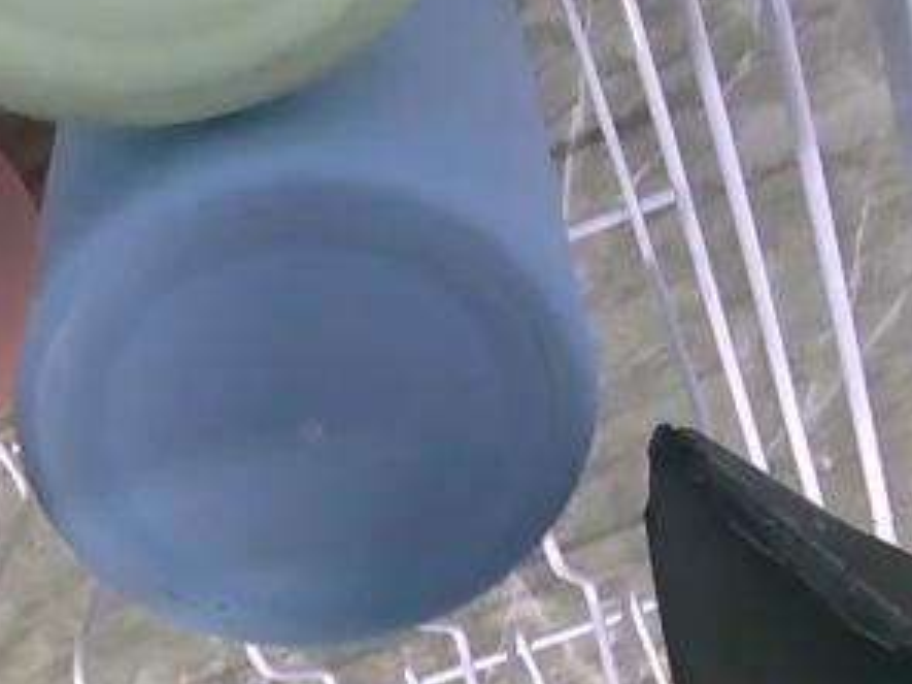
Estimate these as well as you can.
**Question:** Does a 0.03 meters opening suffice to grasp the blue cup at x=304, y=410 across its width?
**Answer:** No

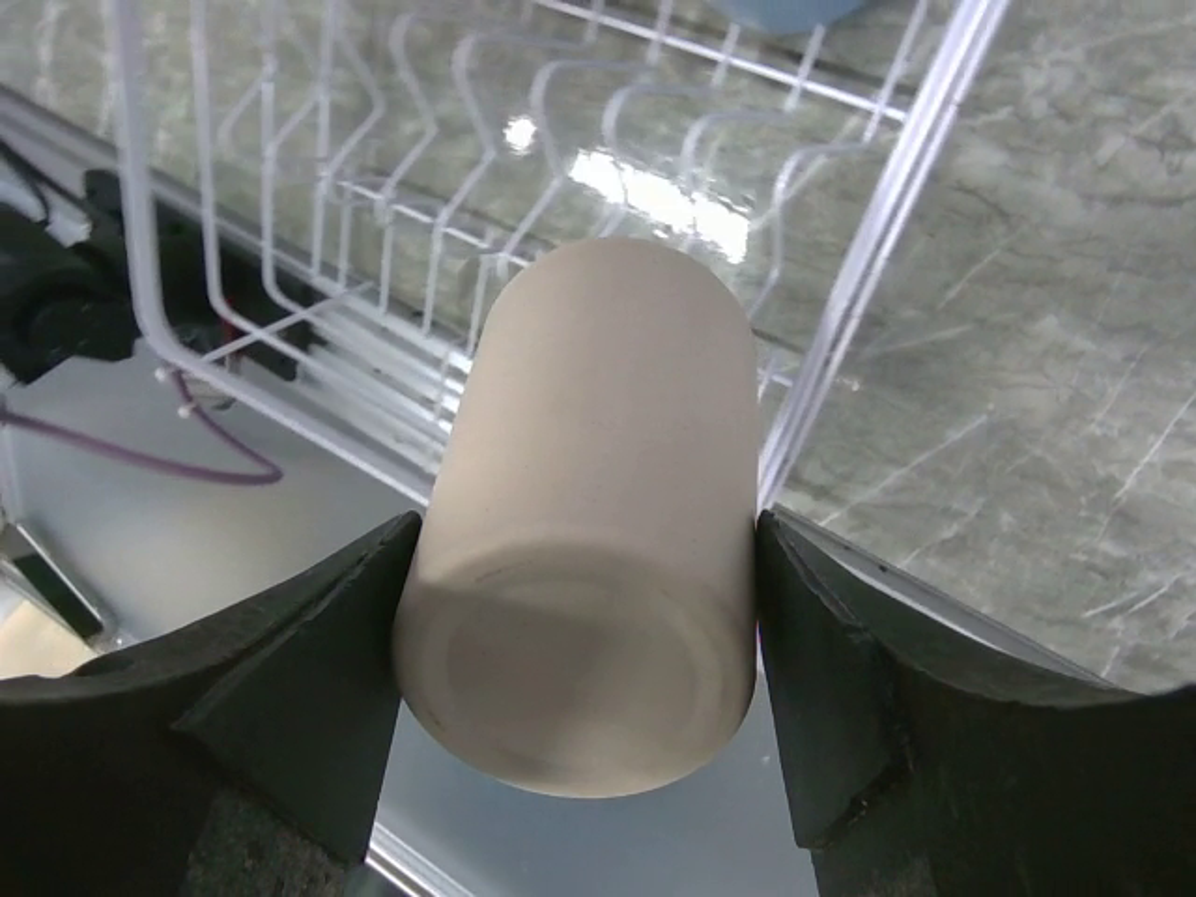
**Question:** Does a 0.1 meters opening suffice to grasp the beige cup across its width?
**Answer:** Yes

